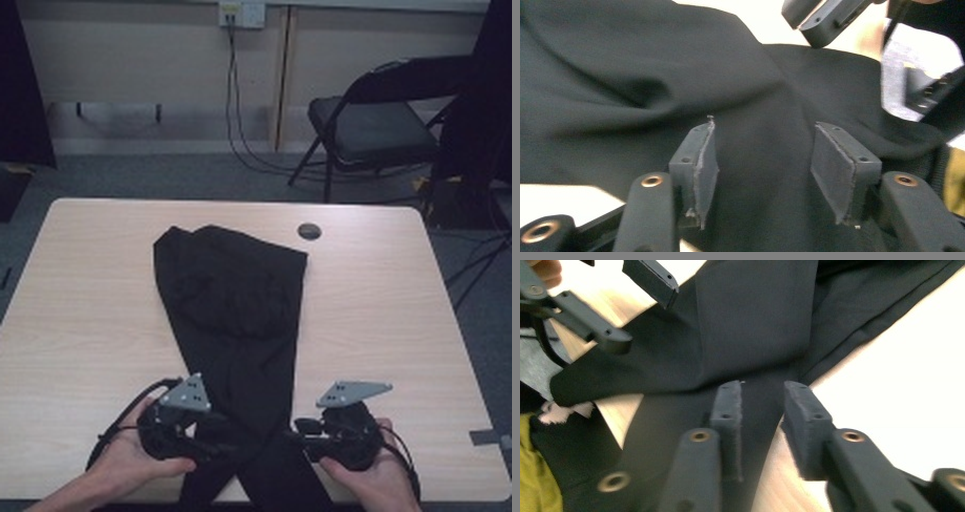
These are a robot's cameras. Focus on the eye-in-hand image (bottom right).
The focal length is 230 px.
Relative to the camera, the trouser leg near [751, 318] sits at a depth of 18.7 cm.
Of the surface at [657, 333] and the surface at [749, 488], the one sitting further away is the surface at [657, 333].
distance from the surface at [657, 333] to the trouser leg near [751, 318] is roughly 9.2 cm
From the viewpoint of this photo, the surface at [651, 296] is 16.8 cm away.
When the surface at [825, 331] and the surface at [545, 370] are compared by camera distance, the farther is the surface at [545, 370].
From the viewpoint of this photo, the surface at [551, 440] is 23.6 cm away.
Looking through the camera, the surface at [553, 409] is about 27.0 cm away.
The real-world distance between the surface at [553, 409] and the surface at [825, 331] is approximately 31.4 cm.
